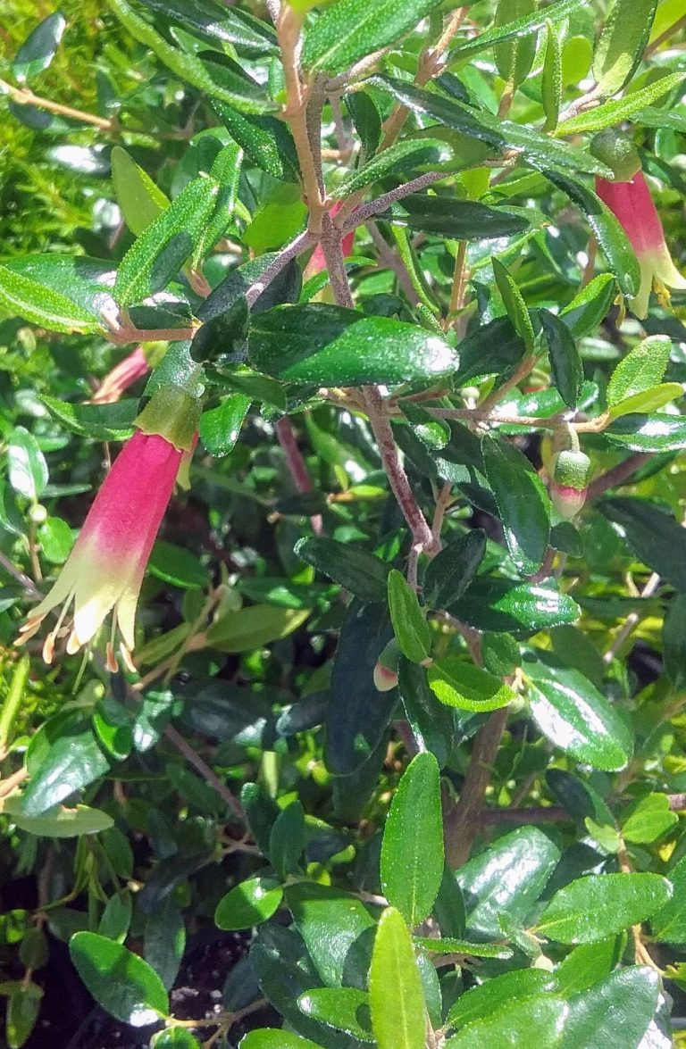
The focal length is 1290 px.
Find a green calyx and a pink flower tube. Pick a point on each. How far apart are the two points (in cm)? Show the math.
Green calyx: pixel (171, 417), depth ≈ 16.1 cm
Pink flower tube: pixel (120, 533), depth ≈ 16.9 cm
Gap across the image ≈ 1.6 cm
Depth gap = 16.9 − 16.1 = 0.8 cm
Total distance = √(gap across the image² + depth gap²) = √(1.6² + 0.8²) = 1.8 cm
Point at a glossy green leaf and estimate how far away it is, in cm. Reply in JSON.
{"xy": [493, 129], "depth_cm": 14.1}
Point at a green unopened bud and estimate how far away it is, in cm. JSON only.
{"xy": [570, 483], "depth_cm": 18.3}
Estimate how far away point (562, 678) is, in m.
0.21
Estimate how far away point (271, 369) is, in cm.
14.9
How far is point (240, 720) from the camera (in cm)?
24.5
